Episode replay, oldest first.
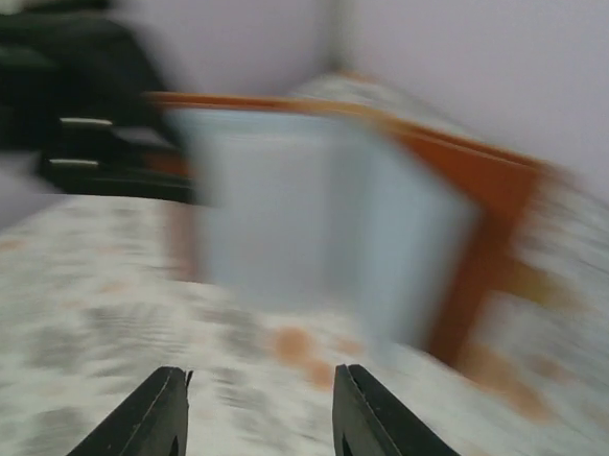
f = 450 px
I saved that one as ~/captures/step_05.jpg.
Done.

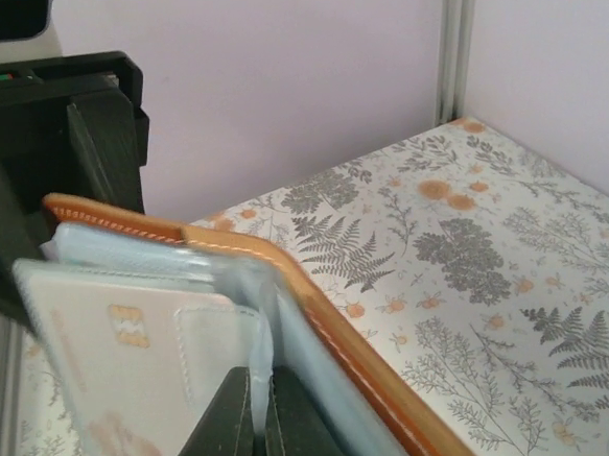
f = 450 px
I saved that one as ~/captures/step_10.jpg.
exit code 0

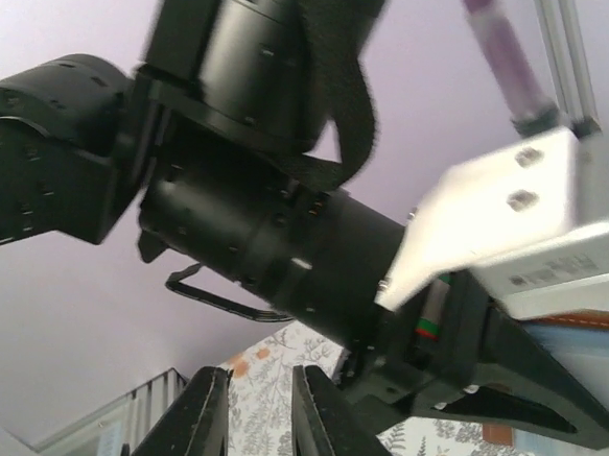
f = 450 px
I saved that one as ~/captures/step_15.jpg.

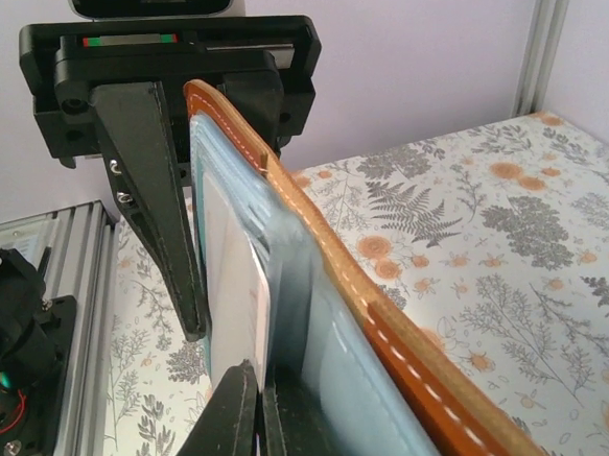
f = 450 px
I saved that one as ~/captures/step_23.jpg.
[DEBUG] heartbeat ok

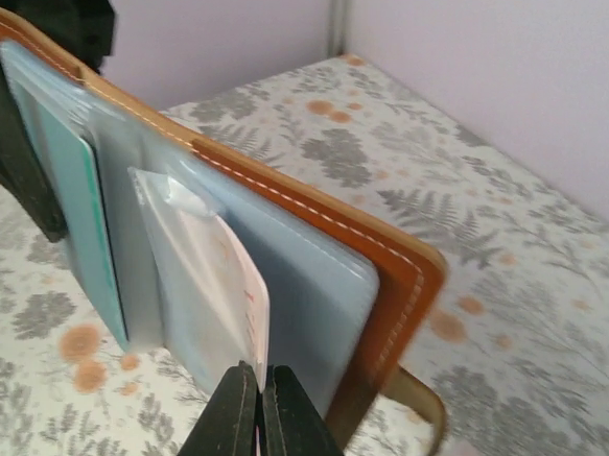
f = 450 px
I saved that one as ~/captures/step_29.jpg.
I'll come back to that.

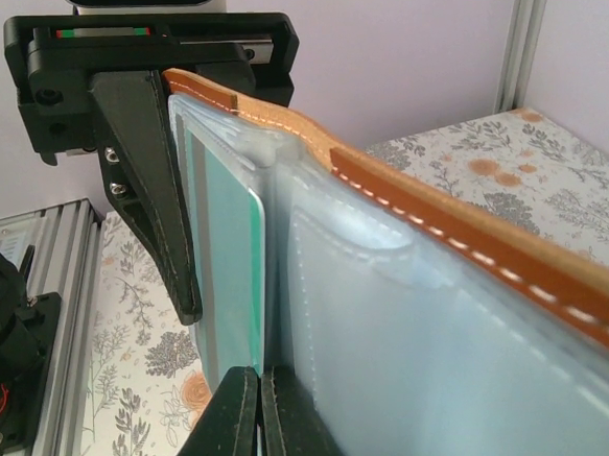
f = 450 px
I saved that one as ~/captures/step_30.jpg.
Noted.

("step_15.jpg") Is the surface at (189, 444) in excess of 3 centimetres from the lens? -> yes
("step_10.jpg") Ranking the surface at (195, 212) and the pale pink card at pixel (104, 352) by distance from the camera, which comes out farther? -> the surface at (195, 212)
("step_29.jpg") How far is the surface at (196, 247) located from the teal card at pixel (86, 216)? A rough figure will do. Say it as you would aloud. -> five centimetres
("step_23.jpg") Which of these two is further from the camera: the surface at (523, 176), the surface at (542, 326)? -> the surface at (523, 176)
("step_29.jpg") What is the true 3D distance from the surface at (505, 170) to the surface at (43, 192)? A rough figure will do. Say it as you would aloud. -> fifty-nine centimetres
